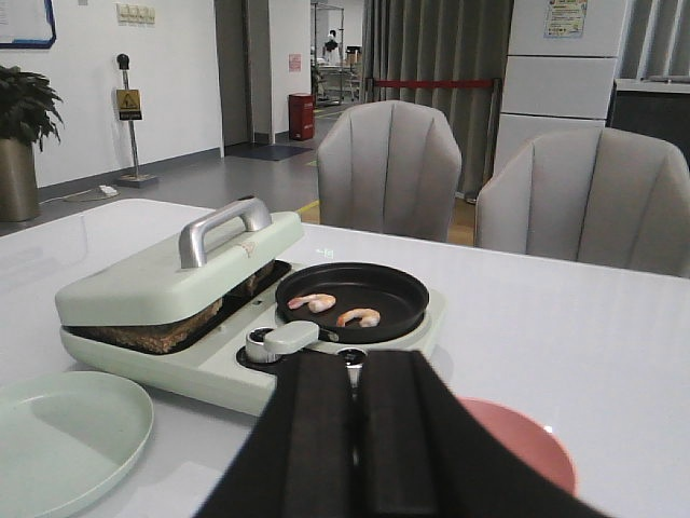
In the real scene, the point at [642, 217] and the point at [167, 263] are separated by 107.6 centimeters, point to point.
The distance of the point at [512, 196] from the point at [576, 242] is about 19.0 centimeters.
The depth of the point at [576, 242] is 129.5 centimeters.
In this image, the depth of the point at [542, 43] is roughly 294.0 centimeters.
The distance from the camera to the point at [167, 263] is 52.5 centimeters.
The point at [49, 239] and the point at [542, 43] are 279.6 centimeters apart.
